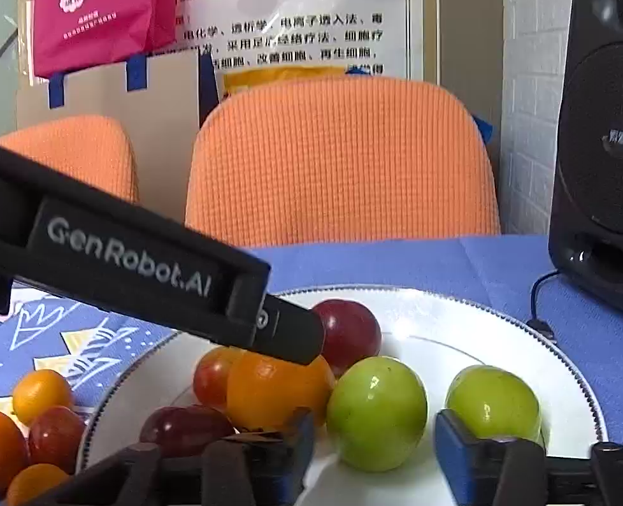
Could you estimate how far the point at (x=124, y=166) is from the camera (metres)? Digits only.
0.592
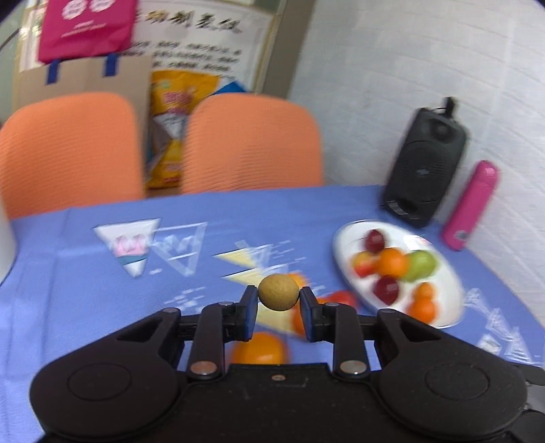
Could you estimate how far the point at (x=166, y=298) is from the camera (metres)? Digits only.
0.222
